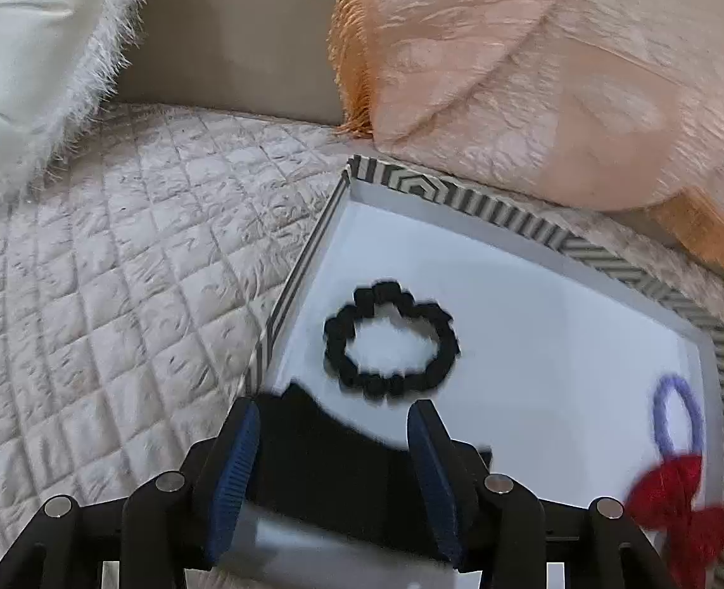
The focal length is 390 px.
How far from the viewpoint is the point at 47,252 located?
0.670ft

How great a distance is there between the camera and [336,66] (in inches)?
9.14

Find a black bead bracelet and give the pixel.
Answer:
[389,342]

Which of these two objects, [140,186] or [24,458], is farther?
[140,186]

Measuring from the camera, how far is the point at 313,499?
13.5cm

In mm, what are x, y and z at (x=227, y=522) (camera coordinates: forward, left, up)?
(72, 29, -50)

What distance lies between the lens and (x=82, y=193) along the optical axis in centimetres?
23.5

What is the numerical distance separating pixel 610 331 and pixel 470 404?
0.422 ft

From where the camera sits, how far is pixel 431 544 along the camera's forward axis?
13.5 centimetres

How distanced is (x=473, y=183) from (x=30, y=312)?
0.335 m

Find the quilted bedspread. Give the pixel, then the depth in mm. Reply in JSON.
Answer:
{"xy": [83, 294], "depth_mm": 194}

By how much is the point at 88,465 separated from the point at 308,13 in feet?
1.132

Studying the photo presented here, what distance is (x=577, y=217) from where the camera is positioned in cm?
29.9

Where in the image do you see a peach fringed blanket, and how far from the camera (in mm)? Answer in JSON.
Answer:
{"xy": [589, 42], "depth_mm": 203}

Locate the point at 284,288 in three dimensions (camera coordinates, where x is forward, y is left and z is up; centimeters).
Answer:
(16.9, 3.4, 0.3)

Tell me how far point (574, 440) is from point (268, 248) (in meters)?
0.212

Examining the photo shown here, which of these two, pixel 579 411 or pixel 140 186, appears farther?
pixel 140 186

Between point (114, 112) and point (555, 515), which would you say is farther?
point (114, 112)

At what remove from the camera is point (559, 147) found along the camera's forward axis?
259mm

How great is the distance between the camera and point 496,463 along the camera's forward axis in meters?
0.175
